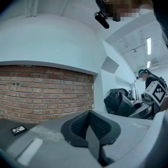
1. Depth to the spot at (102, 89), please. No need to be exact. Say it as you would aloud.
sixty-five centimetres
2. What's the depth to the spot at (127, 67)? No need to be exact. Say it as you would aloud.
one hundred sixty-seven centimetres
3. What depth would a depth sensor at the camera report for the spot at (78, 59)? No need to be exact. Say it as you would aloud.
sixty centimetres
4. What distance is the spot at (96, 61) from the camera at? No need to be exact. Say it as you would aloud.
seventy-six centimetres
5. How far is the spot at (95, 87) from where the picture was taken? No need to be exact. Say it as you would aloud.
seventy-eight centimetres
